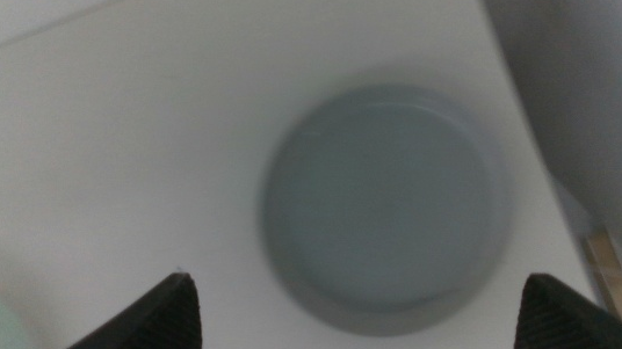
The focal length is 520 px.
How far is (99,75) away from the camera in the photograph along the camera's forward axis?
473mm

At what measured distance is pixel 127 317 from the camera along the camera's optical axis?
0.095 m

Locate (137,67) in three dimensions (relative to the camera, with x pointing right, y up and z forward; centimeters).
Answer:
(-15.1, 9.3, 46.5)

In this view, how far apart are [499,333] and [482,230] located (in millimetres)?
75

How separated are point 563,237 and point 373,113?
0.165 metres

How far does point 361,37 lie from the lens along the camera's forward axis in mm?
420

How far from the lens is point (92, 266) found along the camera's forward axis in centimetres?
44.4

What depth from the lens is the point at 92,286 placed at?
17.36 inches

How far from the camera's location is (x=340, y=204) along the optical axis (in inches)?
15.63

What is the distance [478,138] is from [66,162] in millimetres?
345

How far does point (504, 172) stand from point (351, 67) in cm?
14.3

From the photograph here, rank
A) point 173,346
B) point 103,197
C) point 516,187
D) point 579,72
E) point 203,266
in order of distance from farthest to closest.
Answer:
point 579,72 > point 103,197 > point 203,266 > point 516,187 > point 173,346

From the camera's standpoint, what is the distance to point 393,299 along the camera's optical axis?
37.9cm

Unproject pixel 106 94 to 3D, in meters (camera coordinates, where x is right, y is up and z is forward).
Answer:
(-0.179, 0.070, 0.468)

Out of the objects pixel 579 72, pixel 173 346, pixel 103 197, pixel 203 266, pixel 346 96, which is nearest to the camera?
pixel 173 346

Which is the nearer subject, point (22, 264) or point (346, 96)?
point (346, 96)

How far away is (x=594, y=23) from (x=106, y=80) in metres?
0.467

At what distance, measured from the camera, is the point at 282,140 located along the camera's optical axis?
0.398 m

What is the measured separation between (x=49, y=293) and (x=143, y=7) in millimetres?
259

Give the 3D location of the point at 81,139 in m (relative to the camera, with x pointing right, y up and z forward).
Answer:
(-0.199, 0.030, 0.466)

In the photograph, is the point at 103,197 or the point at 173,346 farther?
the point at 103,197

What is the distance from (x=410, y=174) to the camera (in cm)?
38.8

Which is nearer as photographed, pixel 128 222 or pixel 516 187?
pixel 516 187
